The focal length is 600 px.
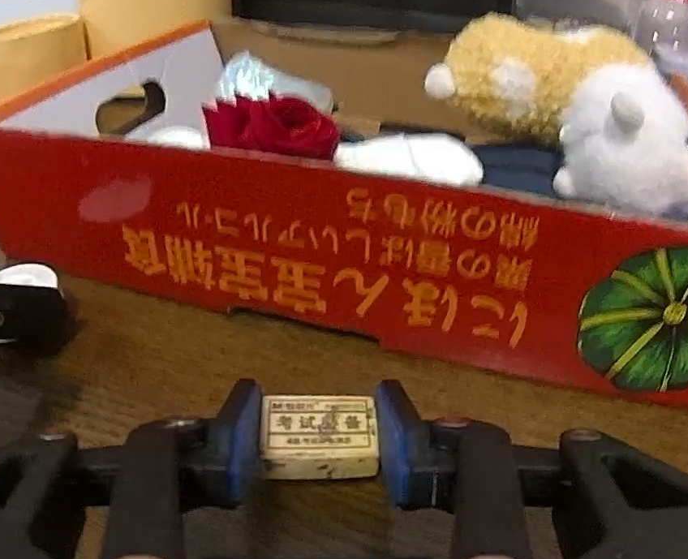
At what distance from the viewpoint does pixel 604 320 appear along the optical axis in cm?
17.8

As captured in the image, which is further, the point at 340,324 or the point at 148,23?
the point at 148,23

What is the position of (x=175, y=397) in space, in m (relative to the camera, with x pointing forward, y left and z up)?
(0.194, 0.056, -0.040)

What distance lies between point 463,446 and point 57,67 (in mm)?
452

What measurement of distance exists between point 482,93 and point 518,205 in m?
0.105

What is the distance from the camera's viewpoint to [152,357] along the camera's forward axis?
0.210 m

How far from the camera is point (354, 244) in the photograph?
0.192 meters

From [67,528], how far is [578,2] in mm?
495

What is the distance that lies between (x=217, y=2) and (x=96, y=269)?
324 mm

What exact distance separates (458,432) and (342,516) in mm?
73

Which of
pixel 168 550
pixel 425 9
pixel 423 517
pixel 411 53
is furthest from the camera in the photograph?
pixel 425 9

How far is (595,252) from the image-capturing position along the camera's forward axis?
0.545ft

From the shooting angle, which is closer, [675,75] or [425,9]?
[675,75]

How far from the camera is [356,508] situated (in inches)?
6.34

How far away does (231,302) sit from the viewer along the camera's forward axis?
0.226 m

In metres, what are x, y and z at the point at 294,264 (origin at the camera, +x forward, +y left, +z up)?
(0.205, 0.017, 0.005)

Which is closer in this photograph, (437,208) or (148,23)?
(437,208)

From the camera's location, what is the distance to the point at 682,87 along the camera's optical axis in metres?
0.300

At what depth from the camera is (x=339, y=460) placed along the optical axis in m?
0.127

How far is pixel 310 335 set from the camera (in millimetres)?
223

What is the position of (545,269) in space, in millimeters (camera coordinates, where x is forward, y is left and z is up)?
(175, -61, 3)

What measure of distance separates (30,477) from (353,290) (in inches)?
5.53

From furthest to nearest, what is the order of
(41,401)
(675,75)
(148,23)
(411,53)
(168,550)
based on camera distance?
(148,23)
(411,53)
(675,75)
(41,401)
(168,550)
